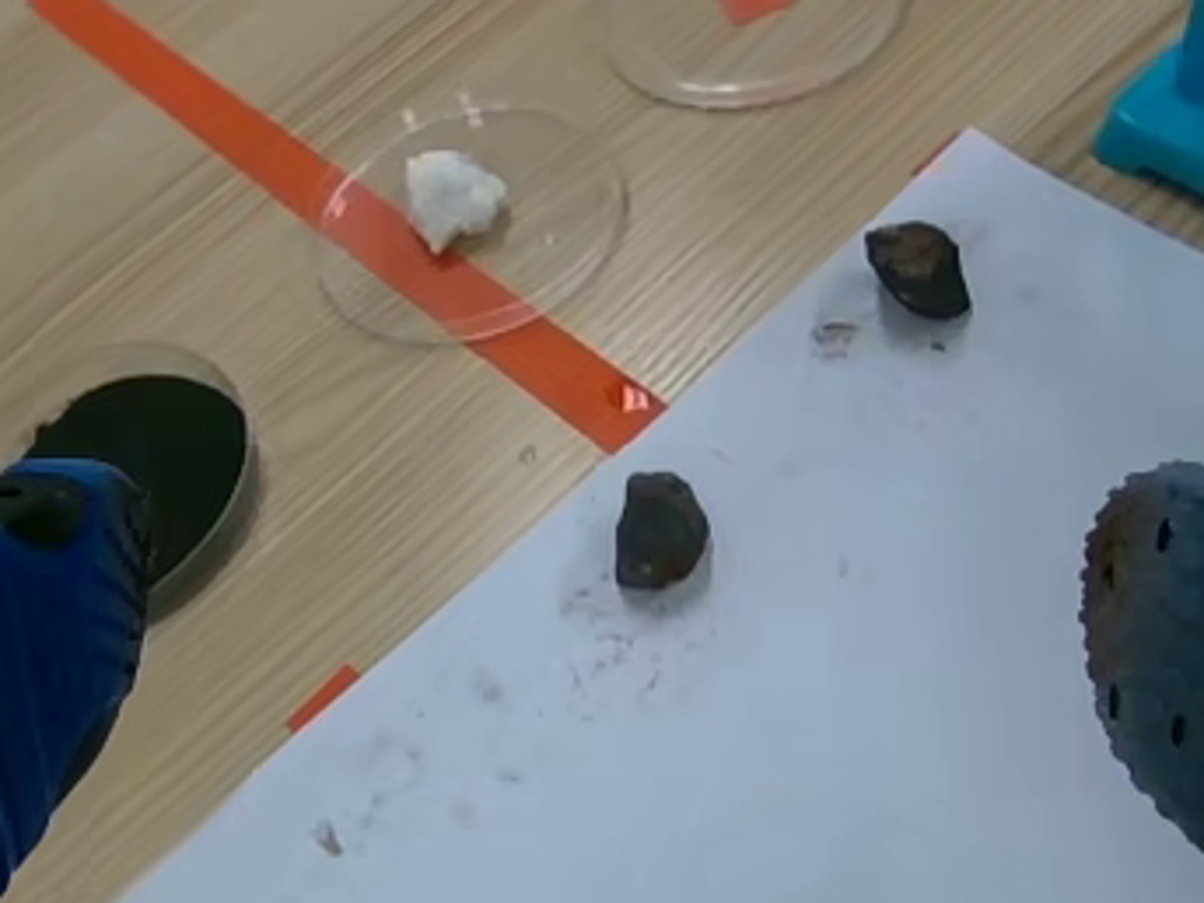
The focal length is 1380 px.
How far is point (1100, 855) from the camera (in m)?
0.264
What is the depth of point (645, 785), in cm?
29.2
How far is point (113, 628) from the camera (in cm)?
10.8
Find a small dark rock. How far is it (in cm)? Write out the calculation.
Position in the image: (915, 257)
Edges: (905, 224), (928, 316)
Apparent size = sqrt((928 - 905)**2 + (316 - 224)**2) = 95 px
True size ~ 2.3 cm
Distance from the camera = focal length * true size / apparent size = 1380 * 2.3 / 95 = 33.4 cm
